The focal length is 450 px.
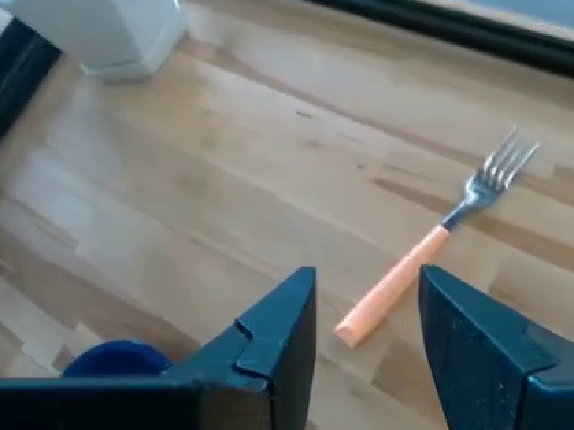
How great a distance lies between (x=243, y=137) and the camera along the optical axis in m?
0.41

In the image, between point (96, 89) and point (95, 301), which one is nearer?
point (95, 301)

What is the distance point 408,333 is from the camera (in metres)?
0.32

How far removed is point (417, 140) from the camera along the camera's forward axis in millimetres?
354

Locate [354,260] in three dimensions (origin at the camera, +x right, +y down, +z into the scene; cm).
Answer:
(5.3, 3.6, 34.5)

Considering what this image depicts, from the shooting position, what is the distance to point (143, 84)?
0.48 m

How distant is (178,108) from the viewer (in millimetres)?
450

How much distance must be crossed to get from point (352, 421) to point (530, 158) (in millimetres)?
234

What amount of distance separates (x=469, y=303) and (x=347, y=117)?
1.045 feet

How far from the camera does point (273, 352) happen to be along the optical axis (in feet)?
0.21

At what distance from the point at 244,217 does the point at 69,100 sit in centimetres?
26.5

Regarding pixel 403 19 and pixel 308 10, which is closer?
pixel 403 19

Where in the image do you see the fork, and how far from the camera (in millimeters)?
(439, 240), 322 millimeters

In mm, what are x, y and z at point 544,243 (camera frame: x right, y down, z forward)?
(183, 20, 300)

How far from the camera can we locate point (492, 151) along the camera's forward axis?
0.33 meters

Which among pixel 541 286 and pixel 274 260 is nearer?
pixel 541 286

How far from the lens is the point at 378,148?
36.4cm

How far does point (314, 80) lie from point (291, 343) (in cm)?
36.7
